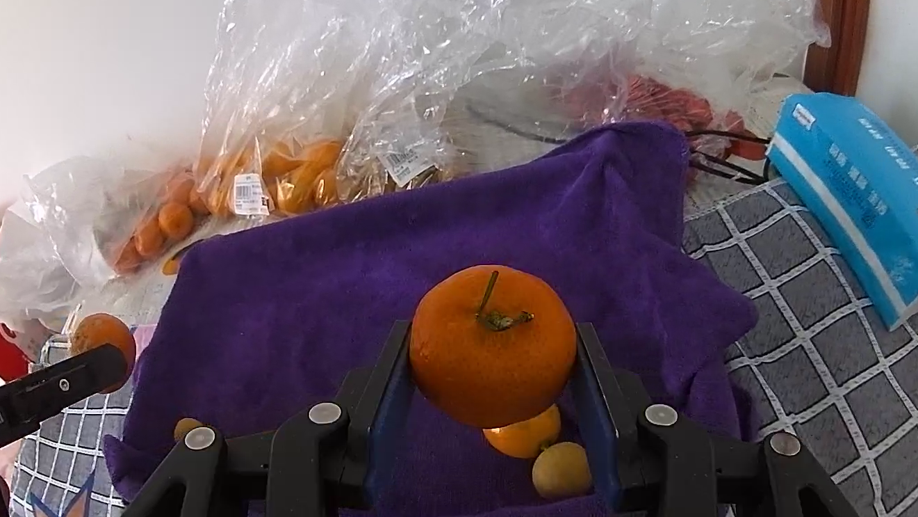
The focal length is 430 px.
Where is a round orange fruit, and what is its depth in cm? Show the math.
Position in the image: (494, 339)
Edge pixels: (412, 320), (569, 373)
Apparent size = √((569 − 412)² + (373 − 320)²) = 166 px
Physical size ≈ 4.1 cm
Depth = focal length × physical size / apparent size = 430 × 4.1 / 166 = 10.6 cm
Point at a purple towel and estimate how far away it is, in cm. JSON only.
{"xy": [267, 316], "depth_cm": 26.1}
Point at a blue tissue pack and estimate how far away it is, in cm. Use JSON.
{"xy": [818, 163], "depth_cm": 20.7}
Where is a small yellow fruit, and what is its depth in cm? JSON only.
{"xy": [560, 474], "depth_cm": 14.6}
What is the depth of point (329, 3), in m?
0.292
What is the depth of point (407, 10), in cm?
26.2
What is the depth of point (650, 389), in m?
0.181
